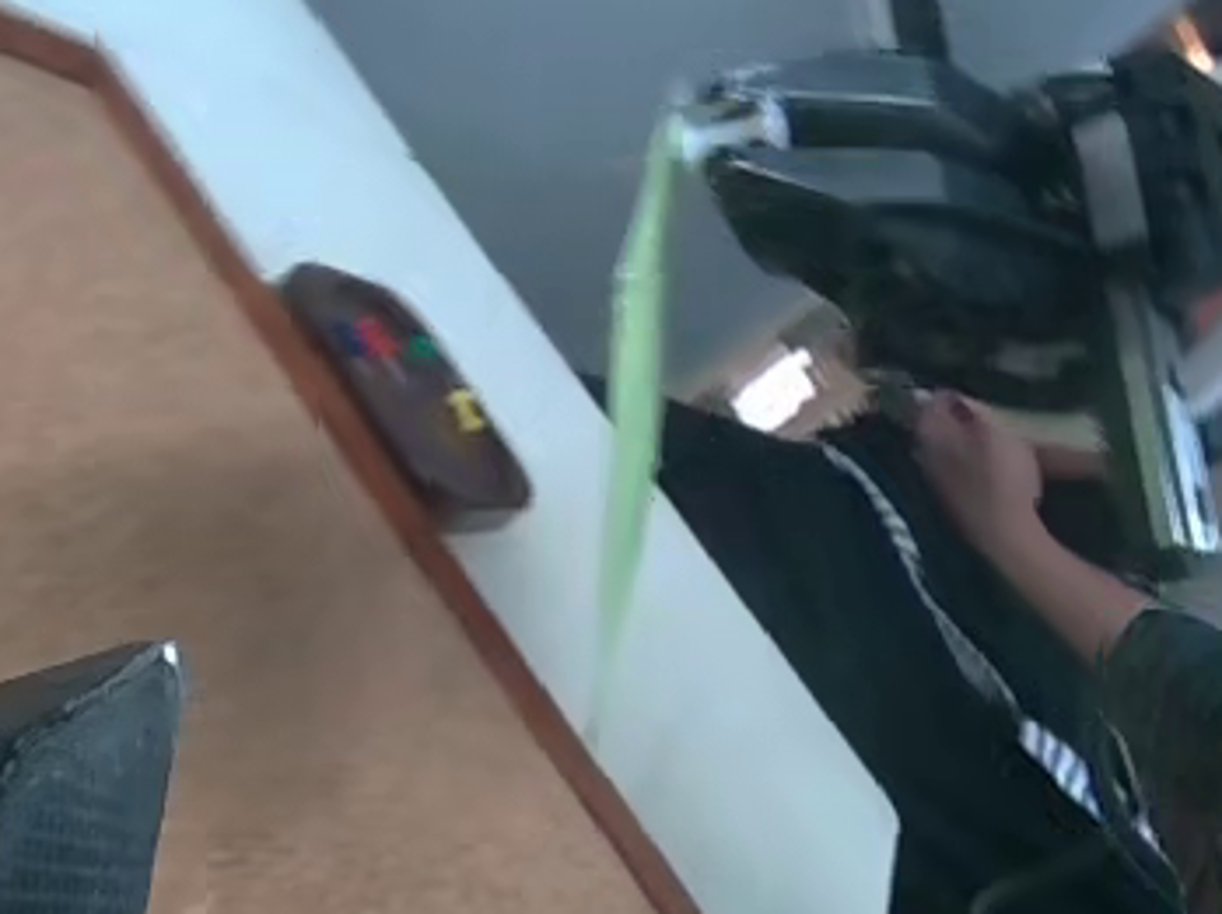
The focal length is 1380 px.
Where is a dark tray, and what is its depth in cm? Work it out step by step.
Position in the image: (411, 393)
Edge pixels: (321, 264), (502, 527)
Apparent size = √((502 - 321)² + (527 - 264)²) = 319 px
True size ≈ 9.6 cm
Depth = focal length × true size / apparent size = 1380 × 9.6 / 319 = 41.5 cm
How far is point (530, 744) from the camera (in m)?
0.315
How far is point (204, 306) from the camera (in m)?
0.323
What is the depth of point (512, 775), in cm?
29.8
